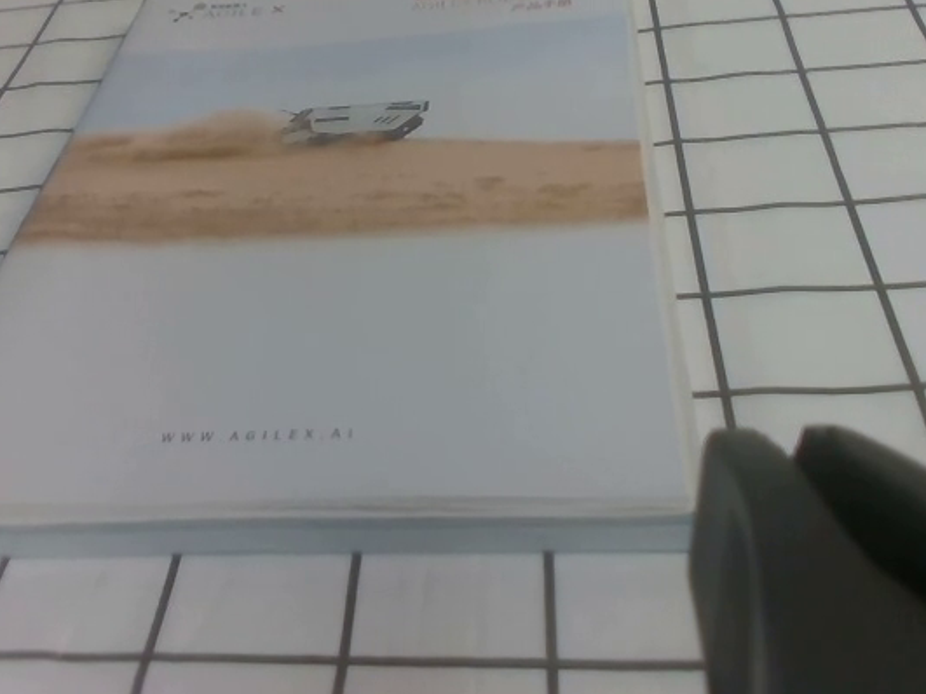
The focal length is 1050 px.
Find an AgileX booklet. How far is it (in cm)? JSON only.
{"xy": [328, 295], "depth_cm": 33.2}
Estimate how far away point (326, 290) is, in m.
0.334
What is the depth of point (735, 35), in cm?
42.0
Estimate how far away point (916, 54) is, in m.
0.390
